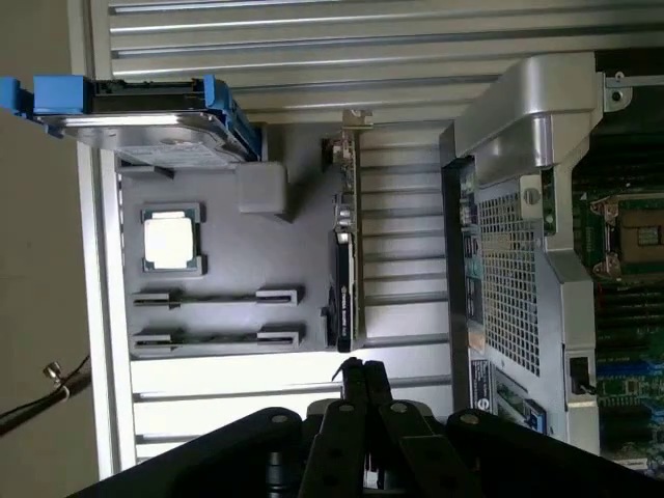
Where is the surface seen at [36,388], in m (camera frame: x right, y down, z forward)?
(-0.894, 0.410, 1.225)

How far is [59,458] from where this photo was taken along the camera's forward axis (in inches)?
48.97

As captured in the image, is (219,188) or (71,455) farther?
(71,455)

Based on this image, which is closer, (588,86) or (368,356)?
(588,86)

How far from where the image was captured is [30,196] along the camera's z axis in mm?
1221

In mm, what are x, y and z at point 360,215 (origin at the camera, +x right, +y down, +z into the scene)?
(26, -34, 363)

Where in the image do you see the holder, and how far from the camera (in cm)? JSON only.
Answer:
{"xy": [300, 208], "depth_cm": 36.7}

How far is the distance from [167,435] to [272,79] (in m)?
0.34

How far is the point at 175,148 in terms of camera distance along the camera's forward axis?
0.28 metres

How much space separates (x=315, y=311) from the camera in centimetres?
36.8

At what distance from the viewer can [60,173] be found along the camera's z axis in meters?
1.22

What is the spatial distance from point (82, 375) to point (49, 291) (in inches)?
31.75

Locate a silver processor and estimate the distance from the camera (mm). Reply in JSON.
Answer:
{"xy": [168, 239], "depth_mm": 355}

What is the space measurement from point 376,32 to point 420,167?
0.426 feet

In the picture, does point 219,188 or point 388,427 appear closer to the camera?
point 388,427

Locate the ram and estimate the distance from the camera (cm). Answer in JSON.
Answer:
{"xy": [216, 298], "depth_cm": 36.7}

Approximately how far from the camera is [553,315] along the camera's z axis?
0.715 feet

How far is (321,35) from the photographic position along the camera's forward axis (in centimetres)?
37.2

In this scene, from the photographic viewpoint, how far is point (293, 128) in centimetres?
36.8

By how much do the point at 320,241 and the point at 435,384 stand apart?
0.17 meters
